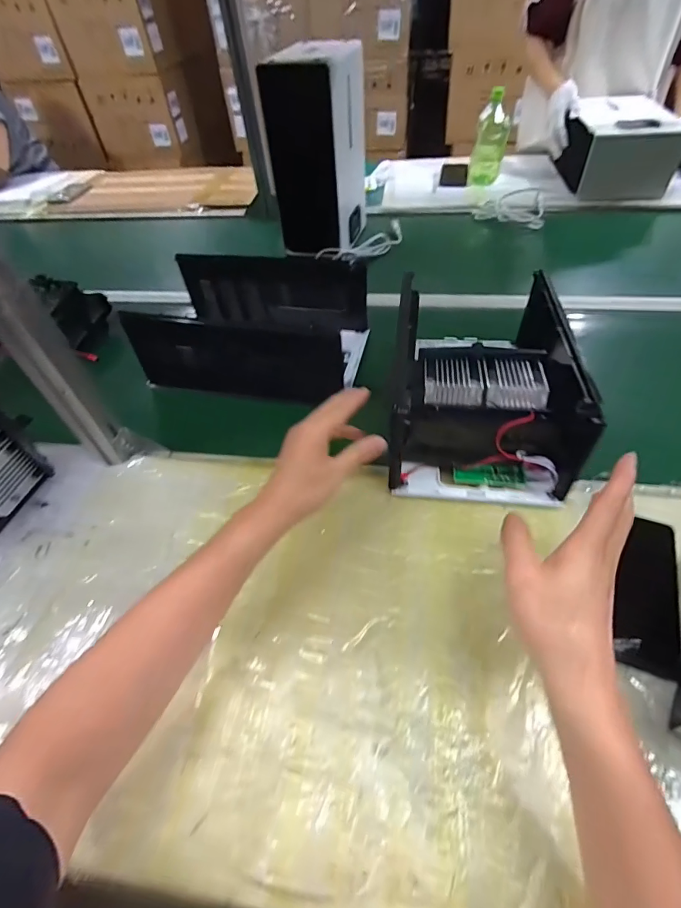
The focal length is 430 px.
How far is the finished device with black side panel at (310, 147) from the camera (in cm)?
89.1
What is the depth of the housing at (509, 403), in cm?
54.5
